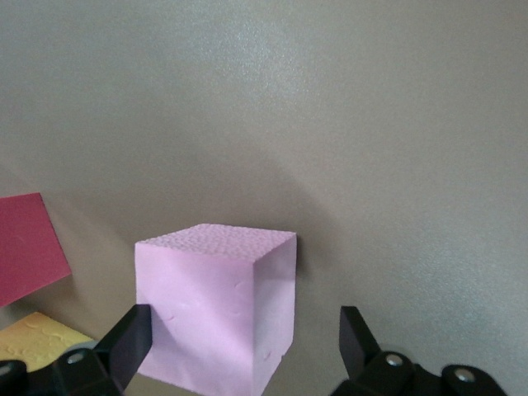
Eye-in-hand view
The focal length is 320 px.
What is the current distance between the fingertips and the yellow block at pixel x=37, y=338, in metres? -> 0.144 m.
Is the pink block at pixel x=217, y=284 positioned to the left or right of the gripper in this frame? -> Left.
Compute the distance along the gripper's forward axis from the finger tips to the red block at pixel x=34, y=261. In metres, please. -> 0.030 m.
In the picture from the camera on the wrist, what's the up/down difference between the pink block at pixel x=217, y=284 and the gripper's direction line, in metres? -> Up 0.030 m.
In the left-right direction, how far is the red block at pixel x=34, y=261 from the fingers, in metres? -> Left 0.131 m.
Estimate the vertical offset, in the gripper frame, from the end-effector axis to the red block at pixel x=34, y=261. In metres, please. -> Up 0.023 m.
